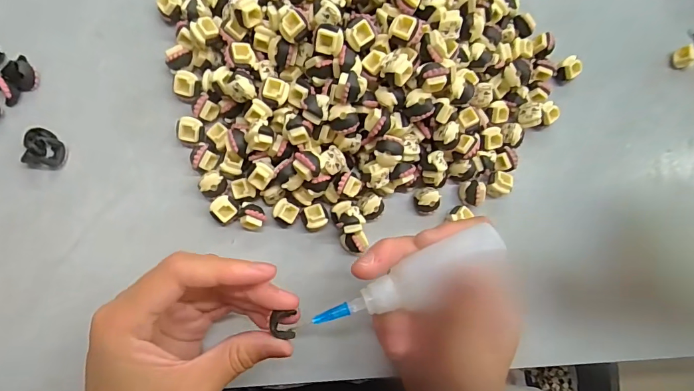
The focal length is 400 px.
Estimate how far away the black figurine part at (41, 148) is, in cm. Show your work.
Opposite edges: (21, 156), (67, 156)
Real size ~ 2.6 cm
Size in pixels = 67 - 21 = 46 px
Depth = focal length * real size / size in pixels = 400 * 2.6 / 46 = 22.6 cm
